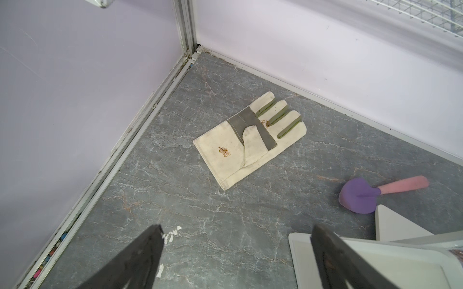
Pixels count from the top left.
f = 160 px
Q1. Along the gripper's pointing direction, would the glove lie beyond a 20 cm advance?
A1. yes

Q2. left or right of the jaws: the glove
A2. right

